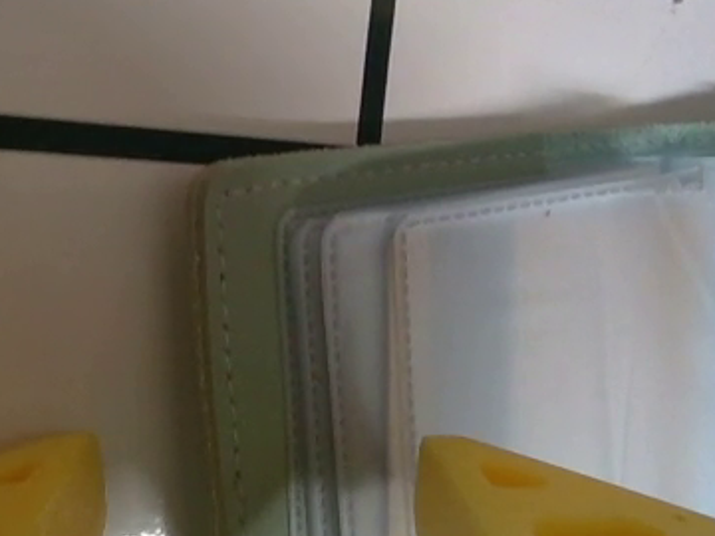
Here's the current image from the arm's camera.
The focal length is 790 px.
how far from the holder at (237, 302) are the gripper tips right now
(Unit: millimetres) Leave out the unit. 20
